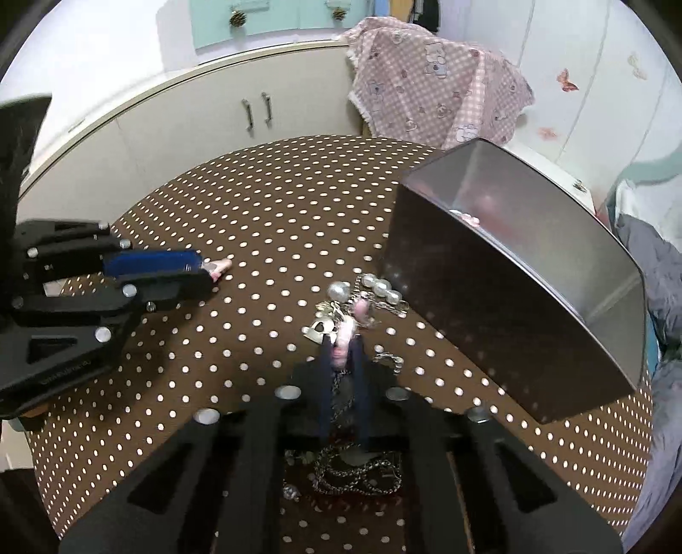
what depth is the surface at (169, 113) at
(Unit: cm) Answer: 43.7 cm
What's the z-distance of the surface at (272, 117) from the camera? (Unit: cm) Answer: 68.1 cm
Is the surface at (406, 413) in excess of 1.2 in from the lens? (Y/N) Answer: Y
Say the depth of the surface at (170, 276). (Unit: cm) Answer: 11.0 cm
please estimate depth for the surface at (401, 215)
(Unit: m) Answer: 0.108 m
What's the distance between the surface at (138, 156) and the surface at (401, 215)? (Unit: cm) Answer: 66.1 cm
